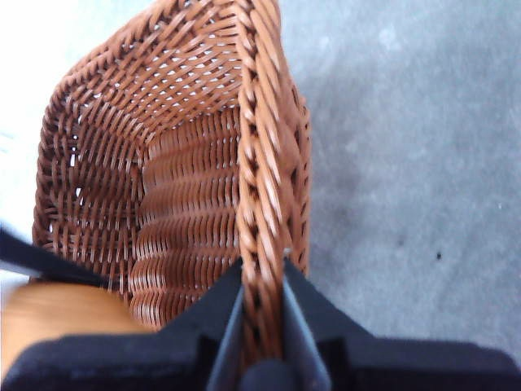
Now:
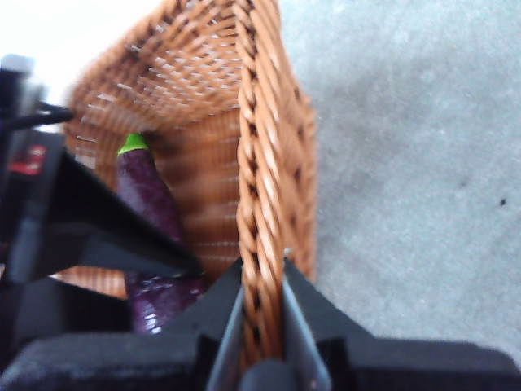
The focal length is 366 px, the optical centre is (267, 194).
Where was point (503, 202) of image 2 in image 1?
[439, 256]
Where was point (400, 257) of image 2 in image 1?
hidden
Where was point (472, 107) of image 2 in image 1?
[394, 170]
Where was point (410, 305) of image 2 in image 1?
hidden
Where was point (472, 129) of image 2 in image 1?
[398, 191]
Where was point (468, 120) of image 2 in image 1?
[393, 183]
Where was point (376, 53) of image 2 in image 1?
hidden
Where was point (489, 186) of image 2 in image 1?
[423, 242]
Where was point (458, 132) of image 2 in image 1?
[387, 195]
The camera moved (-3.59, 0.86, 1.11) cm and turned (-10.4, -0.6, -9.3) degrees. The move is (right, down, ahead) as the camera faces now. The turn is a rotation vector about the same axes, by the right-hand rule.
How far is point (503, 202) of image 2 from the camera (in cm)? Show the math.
Match in image 1: (439, 256)
Lens distortion: small
Without the rotation = (439, 256) rotated by (10.4, 0.6, 9.3) degrees = (433, 216)
Parallax in x = 433 − 503 = -70 px
Pixels from centre = 433 − 267 = 166 px
Depth = (focal length × move right − pixels from centre × move ahead) ÷ parallax = (366 × (-3.59) − 166 × 1.11) ÷ (-70) = (-1313.94 − 184.26) ÷ (-70) = -1498.2 ÷ (-70) = 21.4 cm
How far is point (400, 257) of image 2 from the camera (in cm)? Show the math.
Match in image 1: hidden, so can't triangulate
Estimated depth ≈ 24.1 cm
